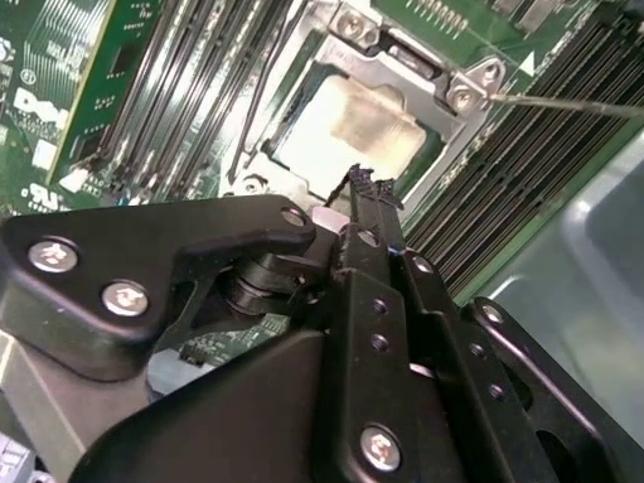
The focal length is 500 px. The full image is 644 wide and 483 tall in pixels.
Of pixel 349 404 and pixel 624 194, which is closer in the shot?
pixel 349 404

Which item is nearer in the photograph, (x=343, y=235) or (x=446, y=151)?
(x=343, y=235)

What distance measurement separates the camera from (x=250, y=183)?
191mm

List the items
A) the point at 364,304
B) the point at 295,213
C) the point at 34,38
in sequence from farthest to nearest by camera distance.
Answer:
the point at 34,38 > the point at 295,213 > the point at 364,304

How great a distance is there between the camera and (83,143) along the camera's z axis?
0.165 metres

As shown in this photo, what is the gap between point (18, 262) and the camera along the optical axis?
66 mm

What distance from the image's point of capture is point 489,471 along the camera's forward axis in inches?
2.76

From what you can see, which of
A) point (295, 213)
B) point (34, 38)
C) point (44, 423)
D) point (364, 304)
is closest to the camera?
point (44, 423)

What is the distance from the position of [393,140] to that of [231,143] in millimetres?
60

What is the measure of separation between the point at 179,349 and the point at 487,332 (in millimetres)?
181

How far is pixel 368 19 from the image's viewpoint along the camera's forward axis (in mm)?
160

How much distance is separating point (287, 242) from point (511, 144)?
117 mm

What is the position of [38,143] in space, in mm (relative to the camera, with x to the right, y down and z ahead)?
(-108, -38, 190)

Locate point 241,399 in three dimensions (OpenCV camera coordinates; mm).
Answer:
(-11, 21, 68)

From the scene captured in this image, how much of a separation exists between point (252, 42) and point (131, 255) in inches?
4.43

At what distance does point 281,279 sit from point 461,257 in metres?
0.127

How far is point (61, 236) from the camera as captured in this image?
2.91 inches

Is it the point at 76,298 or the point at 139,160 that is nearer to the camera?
the point at 76,298

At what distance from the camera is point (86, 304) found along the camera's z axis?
0.216ft

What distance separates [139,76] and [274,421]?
143 millimetres

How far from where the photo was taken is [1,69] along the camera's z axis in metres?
0.174

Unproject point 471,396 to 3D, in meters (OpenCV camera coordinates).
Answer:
(0.024, 0.025, 0.081)

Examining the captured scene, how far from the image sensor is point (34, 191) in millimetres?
202
